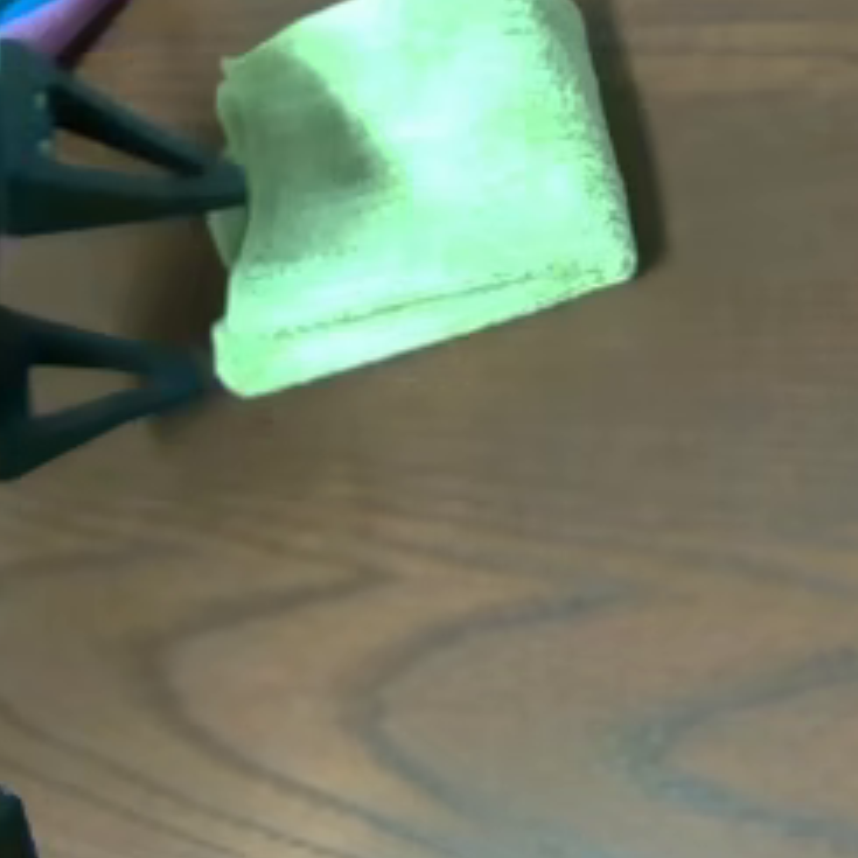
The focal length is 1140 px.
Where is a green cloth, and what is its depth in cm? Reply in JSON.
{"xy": [429, 225], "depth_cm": 37.9}
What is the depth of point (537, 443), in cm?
37.4
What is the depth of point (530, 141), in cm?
37.3
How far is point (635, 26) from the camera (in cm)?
42.2
